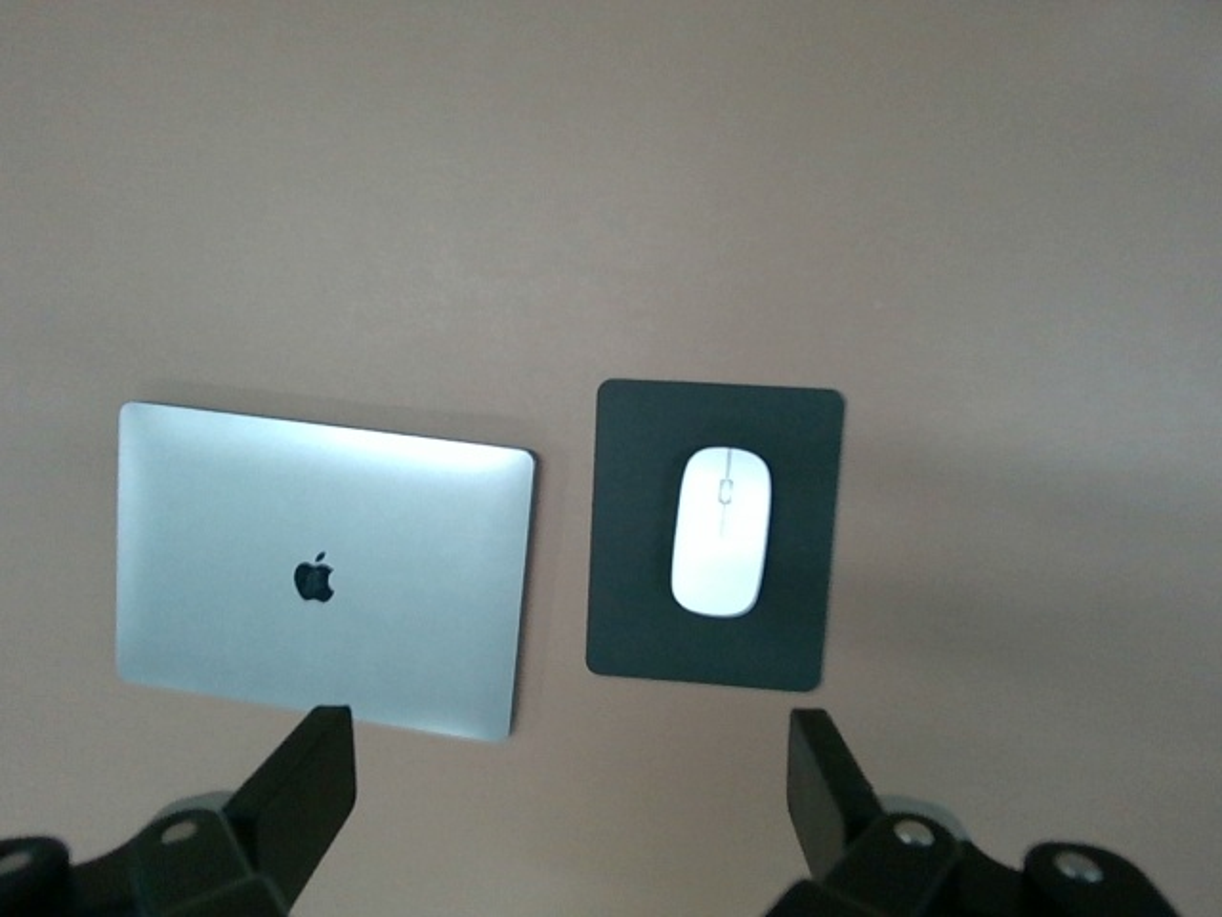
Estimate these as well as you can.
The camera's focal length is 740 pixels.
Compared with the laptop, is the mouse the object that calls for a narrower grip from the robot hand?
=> yes
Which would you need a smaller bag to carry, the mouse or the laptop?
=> the mouse
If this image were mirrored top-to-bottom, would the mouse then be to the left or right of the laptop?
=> right
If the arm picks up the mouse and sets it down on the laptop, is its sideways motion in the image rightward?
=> no
